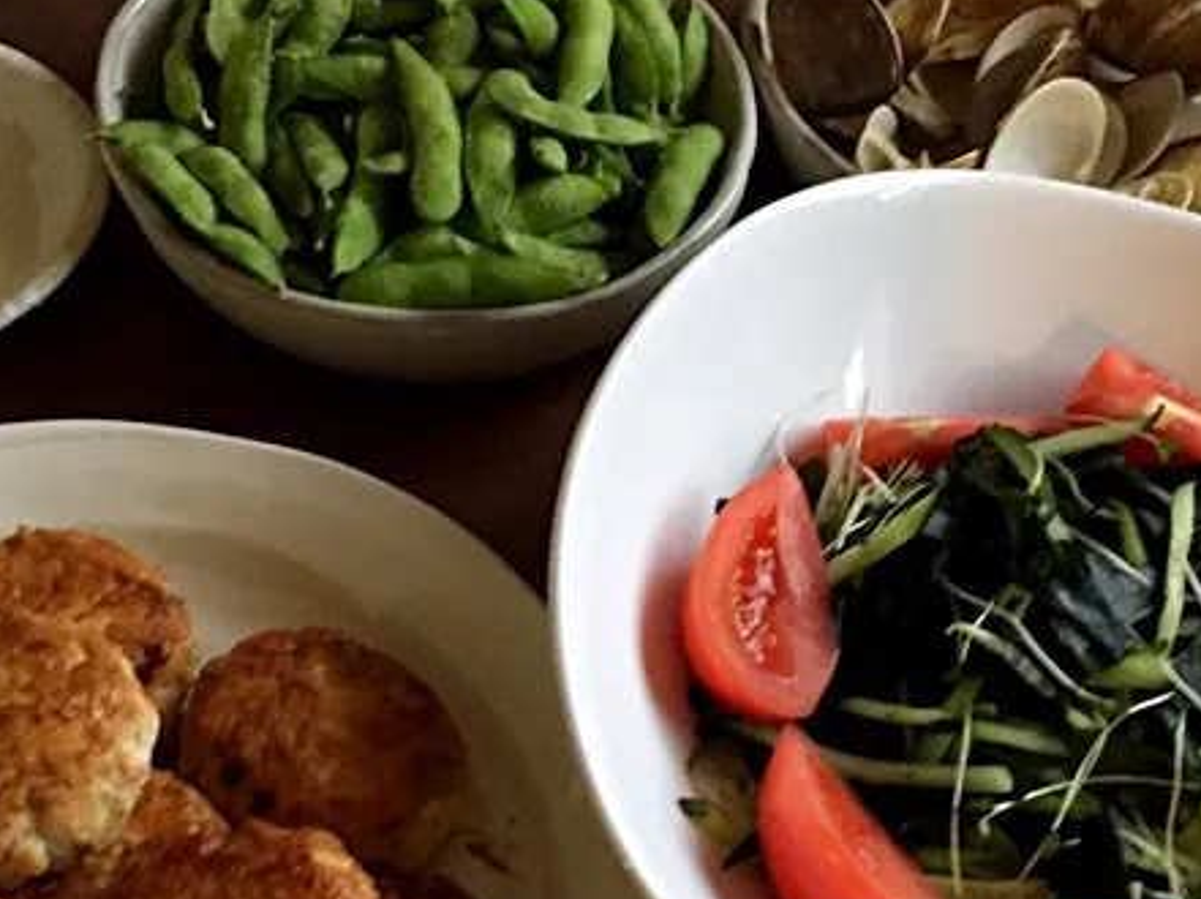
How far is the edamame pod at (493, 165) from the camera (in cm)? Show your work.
Opposite edges: (486, 99), (486, 231)
True size ~ 3.2 cm
Apparent size = 231 - 99 = 132 px
Focal length ~ 2160 px
Depth = focal length * true size / apparent size = 2160 * 3.2 / 132 = 52.4 cm
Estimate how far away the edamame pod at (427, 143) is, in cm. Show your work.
Opposite edges: (409, 43), (434, 225)
True size ~ 4.4 cm
Apparent size = sqrt((434 - 409)**2 + (225 - 43)**2) = 184 px
Depth = focal length * true size / apparent size = 2160 * 4.4 / 184 = 51.7 cm
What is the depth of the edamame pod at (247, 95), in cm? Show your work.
Opposite edges: (259, 16), (250, 170)
True size ~ 3.8 cm
Apparent size = sqrt((259 - 250)**2 + (170 - 16)**2) = 154 px
Depth = focal length * true size / apparent size = 2160 * 3.8 / 154 = 53.3 cm
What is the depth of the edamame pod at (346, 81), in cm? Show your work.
Opposite edges: (293, 79), (389, 79)
True size ~ 2.4 cm
Apparent size = 389 - 293 = 96 px
Depth = focal length * true size / apparent size = 2160 * 2.4 / 96 = 54.0 cm
